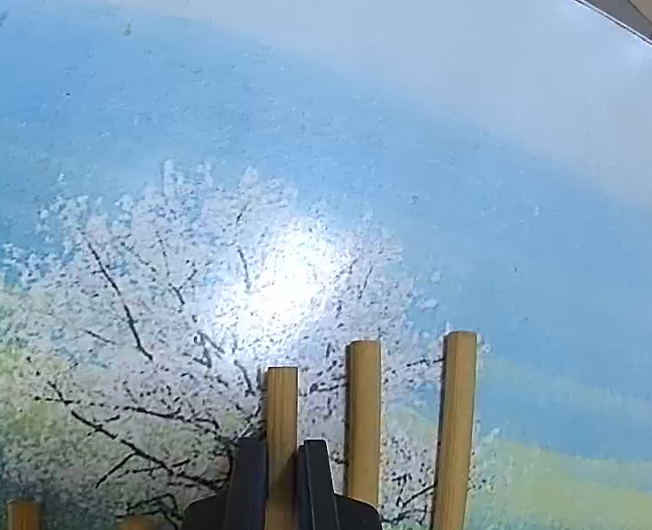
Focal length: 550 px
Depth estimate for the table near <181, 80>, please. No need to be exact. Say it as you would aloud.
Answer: fifteen centimetres
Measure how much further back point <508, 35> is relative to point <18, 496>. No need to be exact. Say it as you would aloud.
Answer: seven centimetres
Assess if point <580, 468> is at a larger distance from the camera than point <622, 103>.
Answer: no
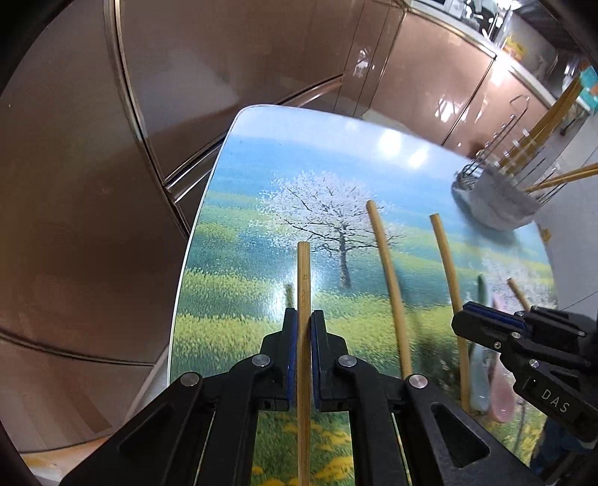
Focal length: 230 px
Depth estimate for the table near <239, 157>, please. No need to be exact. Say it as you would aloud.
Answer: twenty-two centimetres
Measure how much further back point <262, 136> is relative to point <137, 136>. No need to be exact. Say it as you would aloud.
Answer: eight centimetres
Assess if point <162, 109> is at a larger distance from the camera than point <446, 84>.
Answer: no
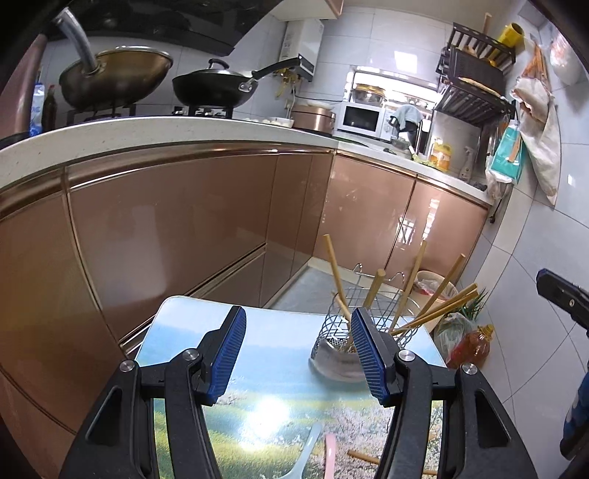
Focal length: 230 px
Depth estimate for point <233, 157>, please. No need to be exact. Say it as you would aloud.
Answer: forty-six centimetres
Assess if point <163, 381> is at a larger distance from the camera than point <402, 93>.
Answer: no
